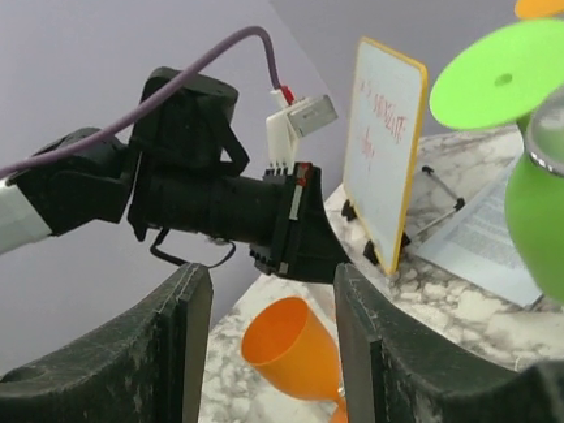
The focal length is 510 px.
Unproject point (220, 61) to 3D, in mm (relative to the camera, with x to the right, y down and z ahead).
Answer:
(-115, -283, 965)

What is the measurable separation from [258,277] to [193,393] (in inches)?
35.23

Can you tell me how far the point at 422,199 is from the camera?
829mm

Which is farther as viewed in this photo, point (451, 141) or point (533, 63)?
point (451, 141)

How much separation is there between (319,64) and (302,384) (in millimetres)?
735

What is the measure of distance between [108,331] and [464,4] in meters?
0.779

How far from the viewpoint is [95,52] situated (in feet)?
2.759

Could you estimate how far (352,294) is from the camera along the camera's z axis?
0.114 metres

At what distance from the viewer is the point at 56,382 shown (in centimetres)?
6.6

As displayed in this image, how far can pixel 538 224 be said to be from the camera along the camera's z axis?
0.287m

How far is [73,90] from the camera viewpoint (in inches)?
32.45

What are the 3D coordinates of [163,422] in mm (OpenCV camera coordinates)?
(-22, 39, 95)

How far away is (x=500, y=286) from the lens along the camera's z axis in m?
0.592

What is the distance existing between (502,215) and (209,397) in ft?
1.636

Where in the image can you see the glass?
[293,354]

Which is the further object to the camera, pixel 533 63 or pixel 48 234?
pixel 48 234

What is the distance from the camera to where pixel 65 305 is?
0.827 meters

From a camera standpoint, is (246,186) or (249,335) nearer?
(246,186)
